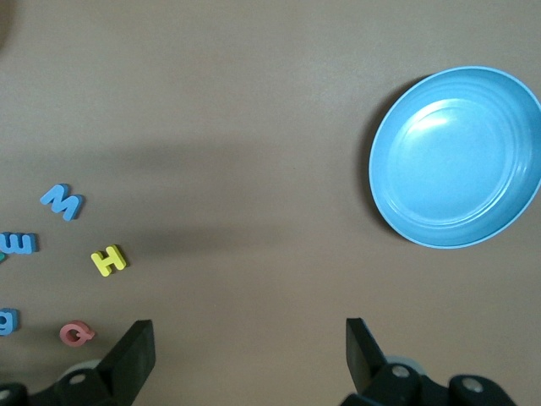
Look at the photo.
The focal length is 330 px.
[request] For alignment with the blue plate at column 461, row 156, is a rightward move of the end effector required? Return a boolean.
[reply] True
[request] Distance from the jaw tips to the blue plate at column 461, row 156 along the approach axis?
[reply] 8.6 inches
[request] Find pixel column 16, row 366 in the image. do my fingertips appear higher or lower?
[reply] Higher
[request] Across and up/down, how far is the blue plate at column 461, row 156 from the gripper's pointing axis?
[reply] Right: 9.0 inches, up: 3.6 inches
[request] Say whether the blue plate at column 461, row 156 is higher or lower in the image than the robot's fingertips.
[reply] Higher
